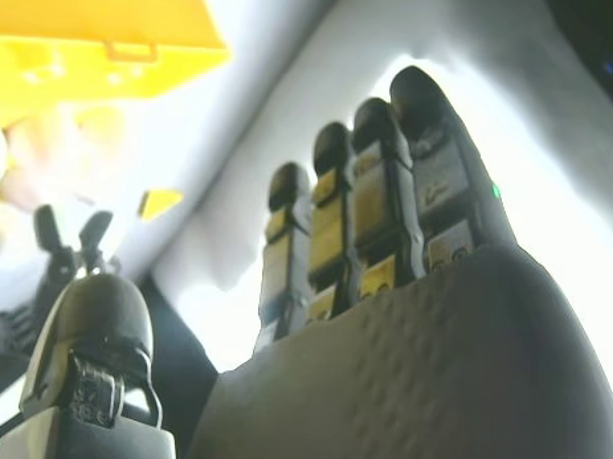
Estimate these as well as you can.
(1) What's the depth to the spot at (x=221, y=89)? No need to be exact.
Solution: 36cm
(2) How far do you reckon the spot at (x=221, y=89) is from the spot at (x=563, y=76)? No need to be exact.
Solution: 26cm
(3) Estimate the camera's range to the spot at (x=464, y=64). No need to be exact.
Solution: 31cm
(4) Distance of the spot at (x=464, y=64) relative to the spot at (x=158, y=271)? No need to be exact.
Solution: 48cm
